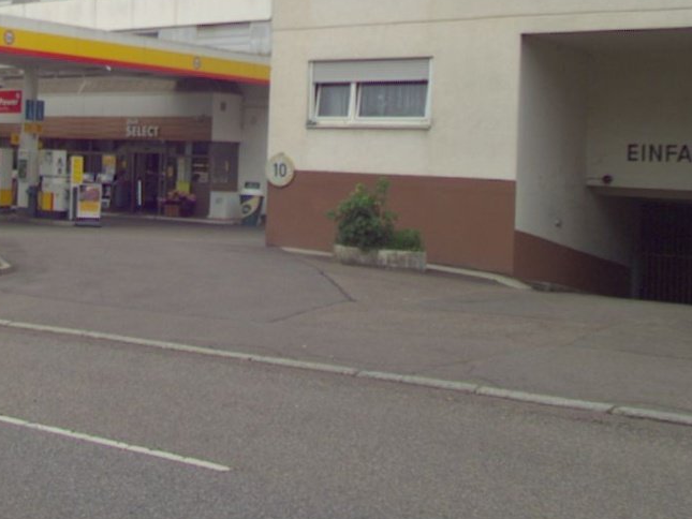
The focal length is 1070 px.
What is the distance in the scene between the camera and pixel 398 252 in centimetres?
1762

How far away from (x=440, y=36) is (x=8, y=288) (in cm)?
889

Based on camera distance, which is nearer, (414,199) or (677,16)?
(677,16)

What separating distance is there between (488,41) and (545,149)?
2242mm

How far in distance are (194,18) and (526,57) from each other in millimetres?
21429

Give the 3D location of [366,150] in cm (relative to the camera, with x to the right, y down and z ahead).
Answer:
(34, -193, 1984)

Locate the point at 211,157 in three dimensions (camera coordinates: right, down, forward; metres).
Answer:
(-4.49, -3.32, 35.80)

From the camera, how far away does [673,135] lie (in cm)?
2117

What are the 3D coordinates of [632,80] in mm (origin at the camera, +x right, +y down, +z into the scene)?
(5276, -3309, 21399)

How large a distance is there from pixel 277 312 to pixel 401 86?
839 centimetres

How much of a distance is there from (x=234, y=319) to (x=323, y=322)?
3.22 feet

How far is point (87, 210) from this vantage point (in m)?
28.9

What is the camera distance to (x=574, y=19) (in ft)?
59.0

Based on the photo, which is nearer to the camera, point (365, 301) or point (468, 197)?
point (365, 301)

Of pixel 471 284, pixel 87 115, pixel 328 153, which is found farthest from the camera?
pixel 87 115

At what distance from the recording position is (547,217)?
65.4ft

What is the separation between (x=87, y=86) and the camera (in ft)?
127

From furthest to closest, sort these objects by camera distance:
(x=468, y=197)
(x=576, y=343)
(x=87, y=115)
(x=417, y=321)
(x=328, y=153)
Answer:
(x=87, y=115) > (x=328, y=153) > (x=468, y=197) > (x=417, y=321) > (x=576, y=343)

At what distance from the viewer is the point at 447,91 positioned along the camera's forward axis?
62.5ft

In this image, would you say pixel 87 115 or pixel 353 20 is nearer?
pixel 353 20

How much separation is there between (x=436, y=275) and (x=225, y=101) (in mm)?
19267

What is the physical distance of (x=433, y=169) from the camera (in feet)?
63.1

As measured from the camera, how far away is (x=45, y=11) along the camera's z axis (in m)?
41.6
